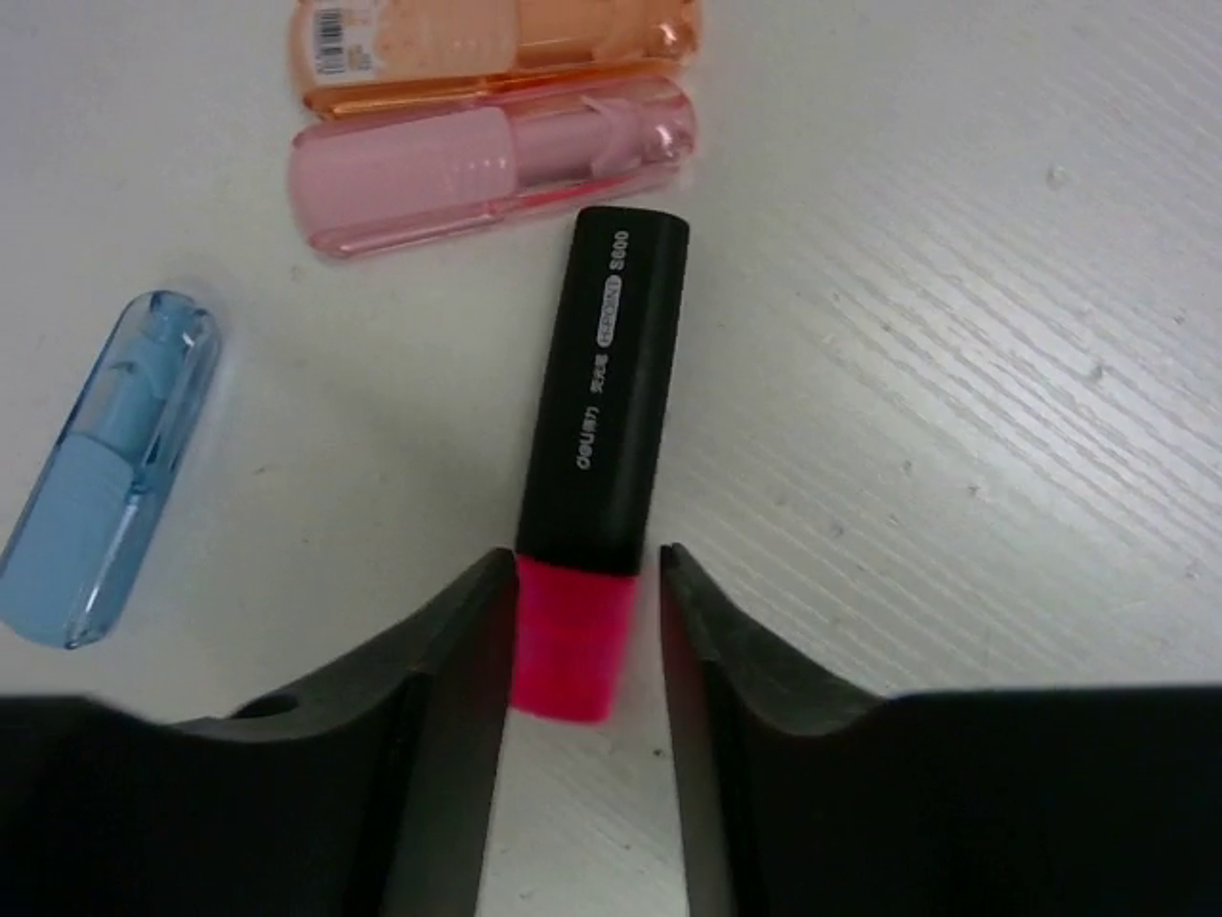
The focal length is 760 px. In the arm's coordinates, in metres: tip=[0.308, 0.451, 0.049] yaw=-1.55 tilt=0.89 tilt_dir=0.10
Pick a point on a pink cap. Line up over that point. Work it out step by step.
Pink cap: at (575, 616)
Where the gripper would land: (588, 561)
Offset right in the image ≈ -0.003 m
Offset up in the image ≈ -0.011 m
Image right, in the arm's axes = (cos(yaw), sin(yaw)) = (cos(-1.55), sin(-1.55)) = (0.021, -1.000)
Image up, in the arm's axes = (-sin(yaw), cos(yaw)) = (1.000, 0.021)
Move = offset right · image right + offset up · image up = -0.003 · (0.021, -1.000) + (-0.011) · (1.000, 0.021) = (-0.011, 0.003) m
Goal = tip + move = (0.308, 0.451) + (-0.011, 0.003) = (0.297, 0.454) m
Distance to move = √((-0.011)² + 0.003²) = 0.011 m
Lined up already (within 0.02 m)? 0.011 < 0.02, so yes
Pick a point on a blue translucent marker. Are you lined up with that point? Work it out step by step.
Blue translucent marker: at (69, 562)
Where the gripper would land: (588, 561)
Offset right in the image ≈ -0.118 m
Offset up in the image ≈ -0.002 m
Image right, in the arm's axes = (cos(yaw), sin(yaw)) = (cos(-1.55), sin(-1.55)) = (0.021, -1.000)
Image up, in the arm's axes = (-sin(yaw), cos(yaw)) = (1.000, 0.021)
Move = offset right · image right + offset up · image up = -0.118 · (0.021, -1.000) + (-0.002) · (1.000, 0.021) = (-0.004, 0.118) m
Goal = tip + move = (0.308, 0.451) + (-0.004, 0.118) = (0.304, 0.569) m
Distance to move = √((-0.004)² + 0.118²) = 0.118 m
Lined up (within 0.02 m)? 0.118 ≥ 0.02, so no
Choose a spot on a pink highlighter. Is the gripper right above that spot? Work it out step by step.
Pink highlighter: at (379, 182)
Where the gripper would land: (588, 561)
Offset right in the image ≈ -0.042 m
Offset up in the image ≈ 0.078 m
Image right, in the arm's axes = (cos(yaw), sin(yaw)) = (cos(-1.55), sin(-1.55)) = (0.021, -1.000)
Image up, in the arm's axes = (-sin(yaw), cos(yaw)) = (1.000, 0.021)
Move = offset right · image right + offset up · image up = -0.042 · (0.021, -1.000) + 0.078 · (1.000, 0.021) = (0.077, 0.044) m
Goal = tip + move = (0.308, 0.451) + (0.077, 0.044) = (0.385, 0.495) m
Distance to move = √(0.077² + 0.044²) = 0.089 m
Lined up (within 0.02 m)? 0.089 ≥ 0.02, so no
